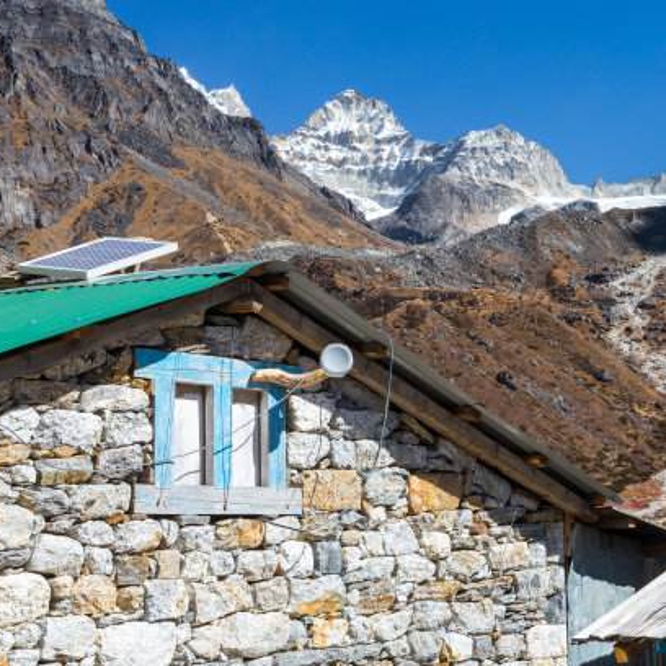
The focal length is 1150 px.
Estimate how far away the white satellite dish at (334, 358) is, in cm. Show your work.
Edge pixels: (336, 342), (336, 378)
Real span ≈ 26.1 cm
Span in pixels = 378 − 342 = 36 px
Depth = focal length × real span / span in pixels = 1150 × 26.1 / 36 = 833.8 cm
